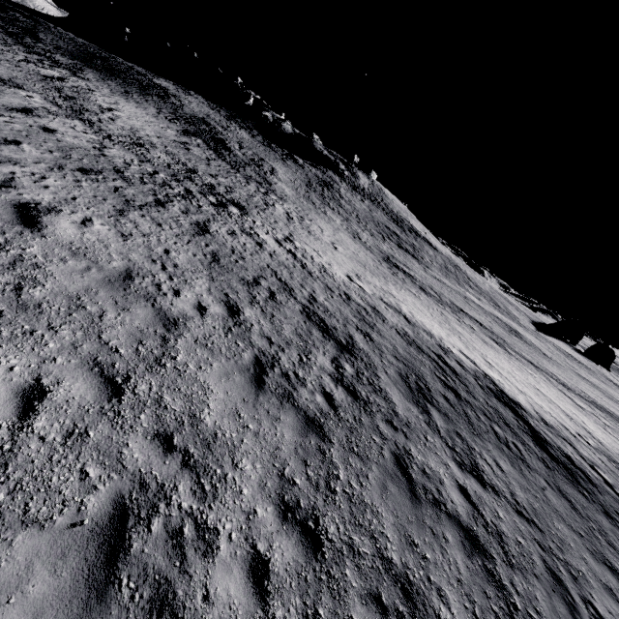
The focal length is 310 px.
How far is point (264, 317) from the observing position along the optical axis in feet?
31.6

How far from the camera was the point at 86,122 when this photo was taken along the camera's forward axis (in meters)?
19.3

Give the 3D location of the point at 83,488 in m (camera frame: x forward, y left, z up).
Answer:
(3.99, 2.91, -2.31)

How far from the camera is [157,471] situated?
460cm

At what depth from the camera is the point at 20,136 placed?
11.6 meters

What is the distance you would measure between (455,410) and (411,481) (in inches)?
194

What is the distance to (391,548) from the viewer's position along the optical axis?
219 inches

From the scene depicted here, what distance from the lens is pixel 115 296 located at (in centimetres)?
700

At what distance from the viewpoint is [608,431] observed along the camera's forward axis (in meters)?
19.9

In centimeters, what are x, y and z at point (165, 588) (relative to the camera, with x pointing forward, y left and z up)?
(368, 171, -332)

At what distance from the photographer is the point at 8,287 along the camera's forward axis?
5.76 metres

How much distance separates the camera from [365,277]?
2262cm

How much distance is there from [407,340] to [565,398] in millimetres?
15980

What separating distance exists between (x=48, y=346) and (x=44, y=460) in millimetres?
2085

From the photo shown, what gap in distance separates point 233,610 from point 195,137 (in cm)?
4150

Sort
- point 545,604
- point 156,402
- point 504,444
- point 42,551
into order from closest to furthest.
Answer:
point 42,551 → point 156,402 → point 545,604 → point 504,444

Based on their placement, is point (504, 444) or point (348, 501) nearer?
point (348, 501)

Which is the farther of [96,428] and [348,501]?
[348,501]

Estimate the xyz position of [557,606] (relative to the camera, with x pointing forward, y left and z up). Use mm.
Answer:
(6383, -5116, -6133)

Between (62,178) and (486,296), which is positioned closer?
(62,178)

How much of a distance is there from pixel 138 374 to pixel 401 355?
988 centimetres

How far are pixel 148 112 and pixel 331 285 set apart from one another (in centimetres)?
3282

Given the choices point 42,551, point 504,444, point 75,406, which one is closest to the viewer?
point 42,551
